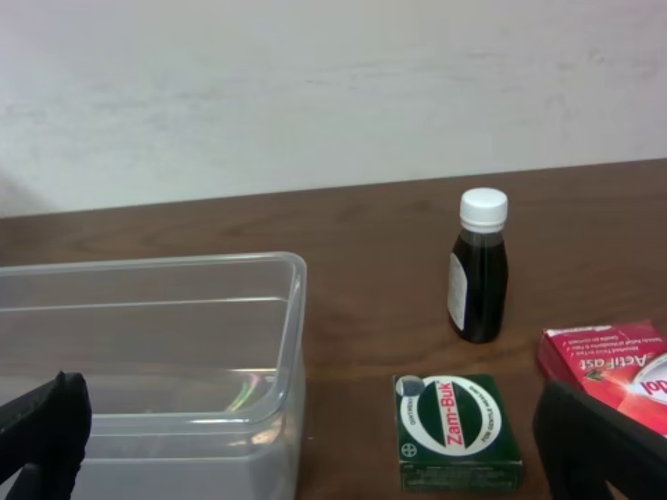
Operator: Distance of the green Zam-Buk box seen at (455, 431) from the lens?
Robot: About 248 millimeters.
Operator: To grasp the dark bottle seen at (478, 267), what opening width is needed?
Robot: About 39 millimeters.
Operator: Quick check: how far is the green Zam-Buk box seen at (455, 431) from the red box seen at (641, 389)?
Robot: About 106 millimeters.
